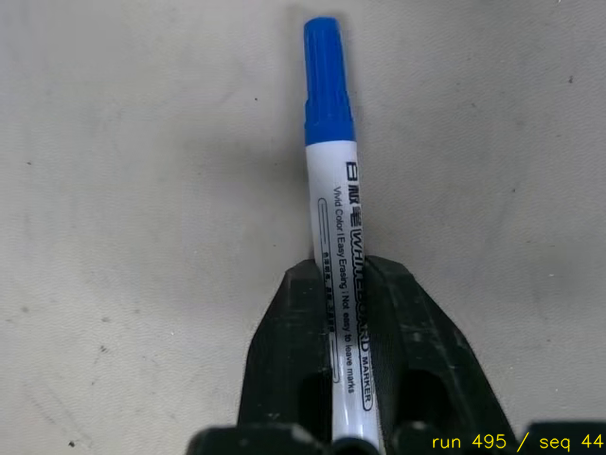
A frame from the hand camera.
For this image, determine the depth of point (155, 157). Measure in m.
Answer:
About 0.107 m from the camera.
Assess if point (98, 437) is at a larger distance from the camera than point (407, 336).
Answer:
yes
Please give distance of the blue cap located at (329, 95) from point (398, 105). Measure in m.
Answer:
Just about 0.021 m.
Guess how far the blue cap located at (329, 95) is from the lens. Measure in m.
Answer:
It's roughly 0.098 m from the lens.
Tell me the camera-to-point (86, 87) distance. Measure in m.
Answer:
I'd say 0.108 m.
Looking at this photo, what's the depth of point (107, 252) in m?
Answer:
That's 0.112 m.
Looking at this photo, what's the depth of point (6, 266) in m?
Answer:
0.112 m from the camera.
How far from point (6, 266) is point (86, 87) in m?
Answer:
My estimate is 0.060 m.
